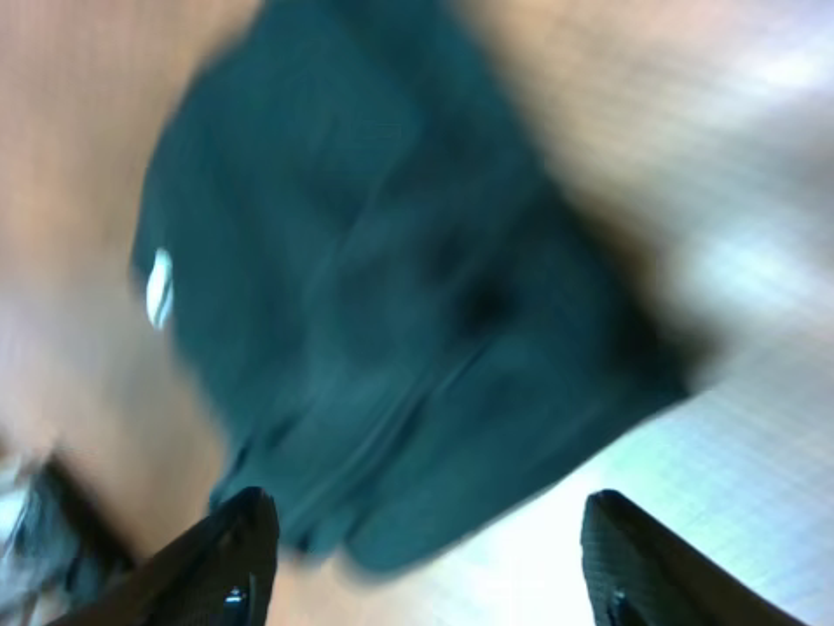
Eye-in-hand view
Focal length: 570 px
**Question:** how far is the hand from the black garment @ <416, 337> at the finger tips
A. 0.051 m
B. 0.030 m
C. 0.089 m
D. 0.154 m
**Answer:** C

